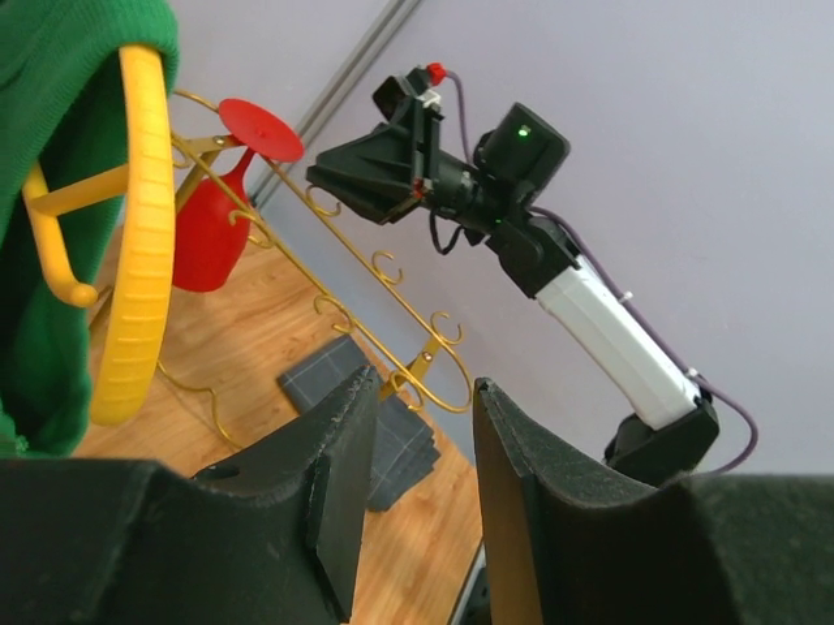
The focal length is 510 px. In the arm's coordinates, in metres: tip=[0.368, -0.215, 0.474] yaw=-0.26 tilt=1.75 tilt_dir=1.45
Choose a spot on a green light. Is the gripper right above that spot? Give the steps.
Green light: pixel (523, 130)
Where the gripper would land: below the image
Error right in the image ≈ 0.089 m
Error up in the image ≈ 0.368 m
Image right, in the arm's axes = (cos(yaw), sin(yaw)) = (cos(-0.26), sin(-0.26)) = (0.966, -0.257)
Image up, in the arm's axes = (-sin(yaw), cos(yaw)) = (0.257, 0.966)
Move = error right × image right + error up × image up = 0.089 × (0.966, -0.257) + 0.368 × (0.257, 0.966) = (0.181, 0.333) m
New position = tip + move = (0.368, -0.215) + (0.181, 0.333) = (0.549, 0.118) m
Distance to move = √(0.181² + 0.333²) = 0.379 m
Lined up (within 0.02 m)? 0.379 ≥ 0.02, so no
